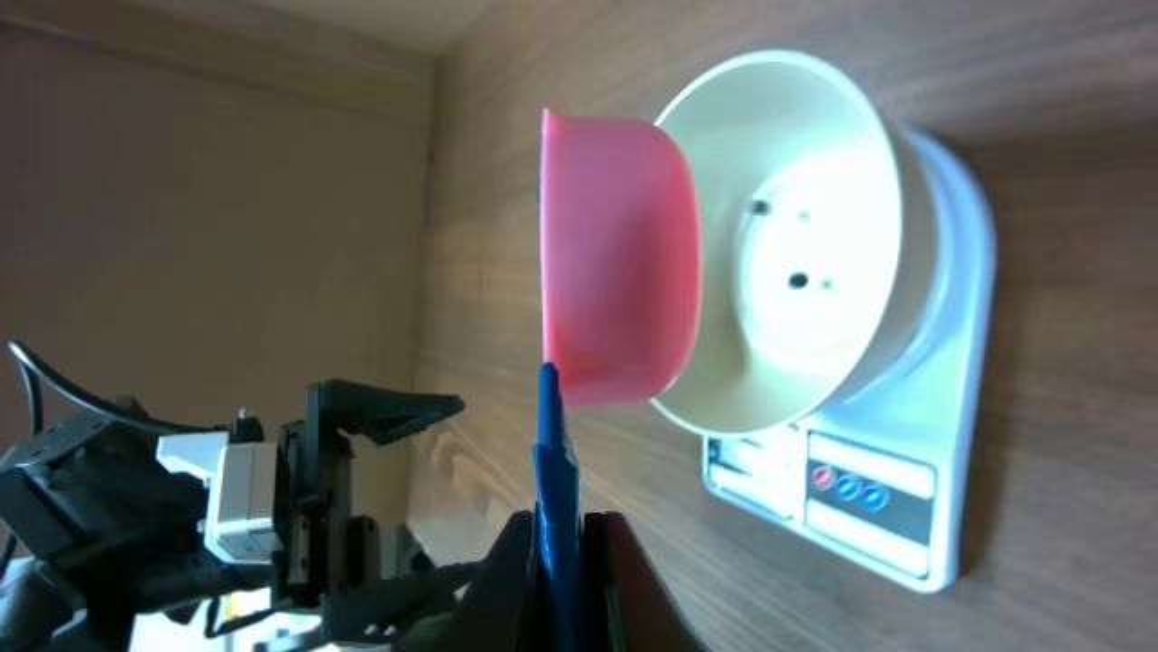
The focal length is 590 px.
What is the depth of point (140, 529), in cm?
30.3
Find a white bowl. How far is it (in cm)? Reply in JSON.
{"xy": [818, 220], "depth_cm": 28.5}
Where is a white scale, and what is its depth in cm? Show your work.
Position in the image: (851, 477)
Edge pixels: (814, 540), (981, 192)
Apparent span = sqrt((981 - 814)**2 + (540 - 192)**2) = 386 px
True span ~ 18.9 cm
Depth = focal length * true span / apparent span = 590 * 18.9 / 386 = 28.9 cm
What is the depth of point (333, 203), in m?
0.898
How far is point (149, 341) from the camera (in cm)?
79.7
